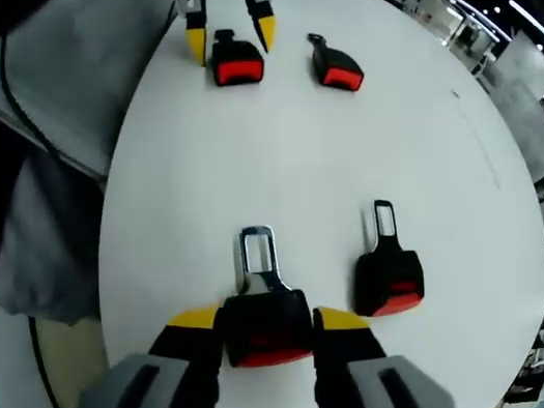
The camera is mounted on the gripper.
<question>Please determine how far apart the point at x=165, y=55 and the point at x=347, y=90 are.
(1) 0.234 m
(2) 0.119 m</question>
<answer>1</answer>
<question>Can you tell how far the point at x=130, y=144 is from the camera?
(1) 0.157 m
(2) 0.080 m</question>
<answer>1</answer>
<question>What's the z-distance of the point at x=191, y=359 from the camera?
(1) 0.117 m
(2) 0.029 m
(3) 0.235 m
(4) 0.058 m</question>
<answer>4</answer>
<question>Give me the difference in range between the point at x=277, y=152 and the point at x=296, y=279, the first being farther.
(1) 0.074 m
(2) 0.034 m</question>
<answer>2</answer>
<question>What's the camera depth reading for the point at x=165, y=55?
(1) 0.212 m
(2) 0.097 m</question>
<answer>1</answer>
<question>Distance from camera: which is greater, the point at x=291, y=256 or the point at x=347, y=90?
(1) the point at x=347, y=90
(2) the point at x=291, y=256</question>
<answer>1</answer>
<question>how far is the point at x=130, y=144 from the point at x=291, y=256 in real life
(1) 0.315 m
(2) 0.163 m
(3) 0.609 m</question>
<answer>2</answer>
